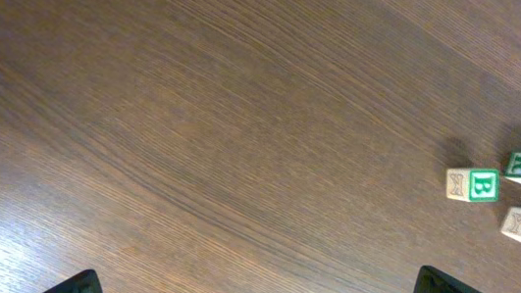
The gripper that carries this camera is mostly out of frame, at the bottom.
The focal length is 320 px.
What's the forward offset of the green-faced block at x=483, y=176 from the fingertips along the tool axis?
19.3 centimeters.

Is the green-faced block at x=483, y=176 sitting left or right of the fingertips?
I'd say right.

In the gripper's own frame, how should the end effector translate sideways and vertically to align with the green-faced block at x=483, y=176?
Shift 20.8 centimeters to the right and 6.1 centimeters down.

